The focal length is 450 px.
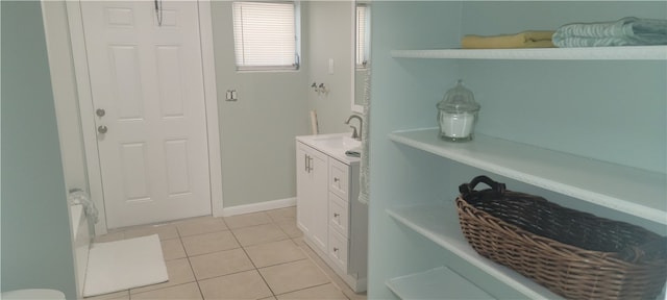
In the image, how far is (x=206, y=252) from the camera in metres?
3.35

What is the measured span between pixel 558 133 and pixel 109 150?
332cm

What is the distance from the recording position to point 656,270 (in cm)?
106

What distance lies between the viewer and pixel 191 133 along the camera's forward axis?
388cm

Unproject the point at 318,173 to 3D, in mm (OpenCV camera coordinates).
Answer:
(-101, 157, 3025)

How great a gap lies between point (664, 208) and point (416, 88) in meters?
0.97

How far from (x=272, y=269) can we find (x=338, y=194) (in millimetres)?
764

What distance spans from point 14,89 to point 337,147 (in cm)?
183

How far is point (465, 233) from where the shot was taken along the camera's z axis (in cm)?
147

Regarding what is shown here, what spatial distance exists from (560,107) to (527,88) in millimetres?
144

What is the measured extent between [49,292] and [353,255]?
1.56 m

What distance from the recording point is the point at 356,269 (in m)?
2.77

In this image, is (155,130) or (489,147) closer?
(489,147)

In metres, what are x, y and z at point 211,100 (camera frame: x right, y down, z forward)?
(-1.03, -0.42, 3.82)

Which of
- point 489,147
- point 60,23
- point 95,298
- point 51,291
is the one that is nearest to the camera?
point 489,147

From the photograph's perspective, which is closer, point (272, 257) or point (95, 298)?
point (95, 298)

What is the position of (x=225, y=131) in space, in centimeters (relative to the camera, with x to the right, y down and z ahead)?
(-94, -16, 394)

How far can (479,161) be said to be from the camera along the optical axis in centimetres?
134

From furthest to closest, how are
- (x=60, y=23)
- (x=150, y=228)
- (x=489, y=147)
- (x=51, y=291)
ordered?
(x=150, y=228) → (x=60, y=23) → (x=51, y=291) → (x=489, y=147)

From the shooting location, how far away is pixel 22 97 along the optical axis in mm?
2049

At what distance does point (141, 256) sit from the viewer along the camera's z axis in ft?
10.7

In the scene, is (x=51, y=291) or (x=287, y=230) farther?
(x=287, y=230)

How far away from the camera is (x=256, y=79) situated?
12.9ft
